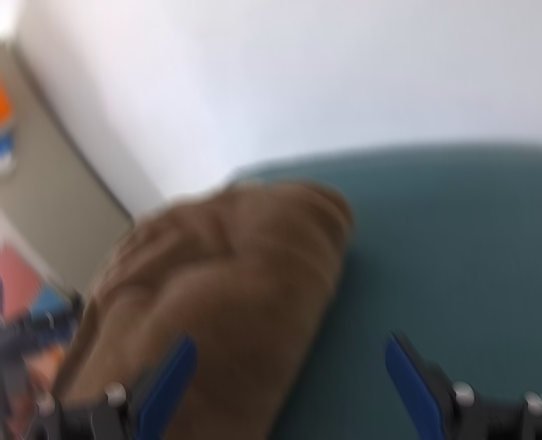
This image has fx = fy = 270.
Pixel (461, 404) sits 0.052 metres from the camera.
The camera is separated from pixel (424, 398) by 0.062 metres.
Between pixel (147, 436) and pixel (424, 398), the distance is 0.087 metres.
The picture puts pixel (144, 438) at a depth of 0.054 metres.
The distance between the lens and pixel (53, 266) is 0.798 metres.
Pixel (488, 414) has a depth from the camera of 0.045 metres.
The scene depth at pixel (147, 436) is 0.056 metres.
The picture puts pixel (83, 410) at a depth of 0.056 metres.
